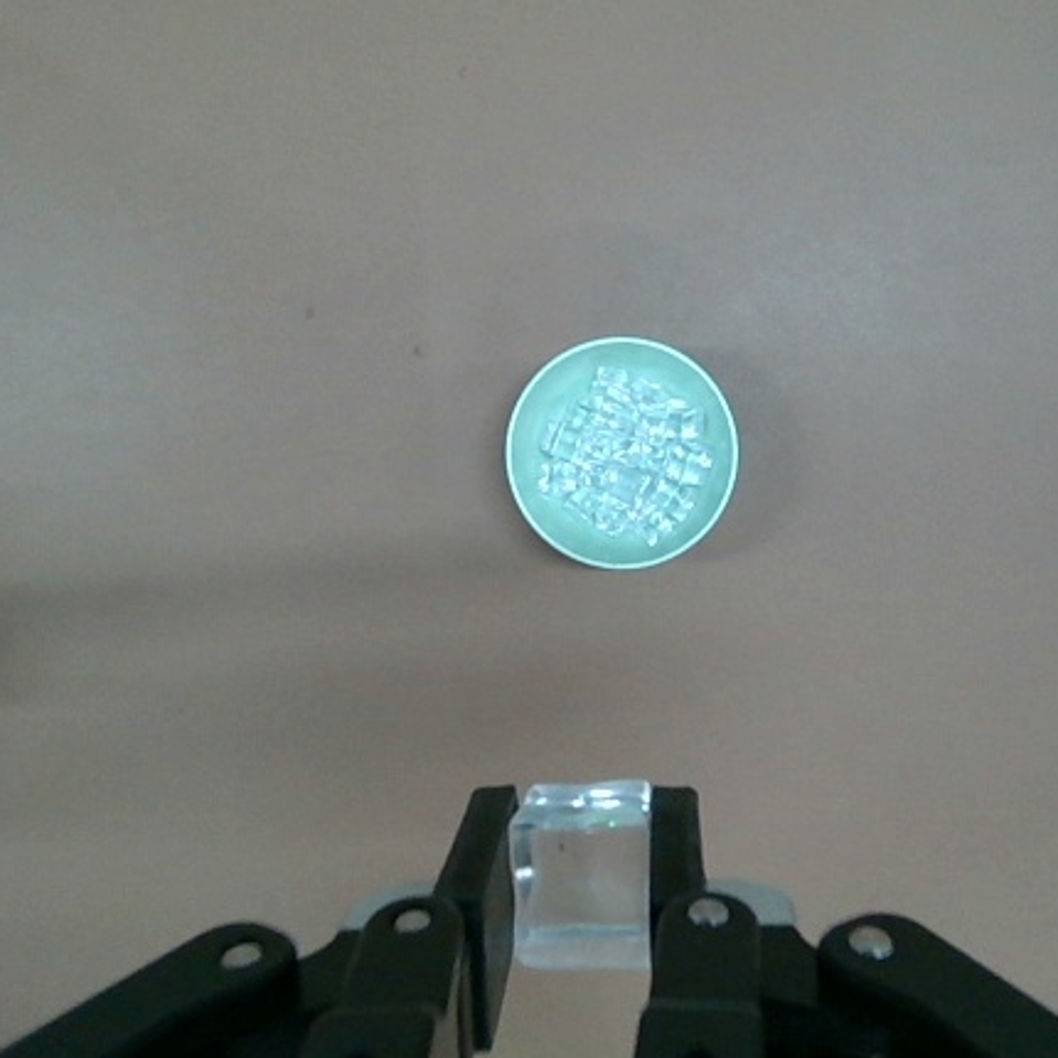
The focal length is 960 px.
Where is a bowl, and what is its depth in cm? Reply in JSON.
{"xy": [623, 453], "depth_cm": 57.9}
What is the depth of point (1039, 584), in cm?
61.2
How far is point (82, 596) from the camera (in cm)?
61.5
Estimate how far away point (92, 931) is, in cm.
64.0
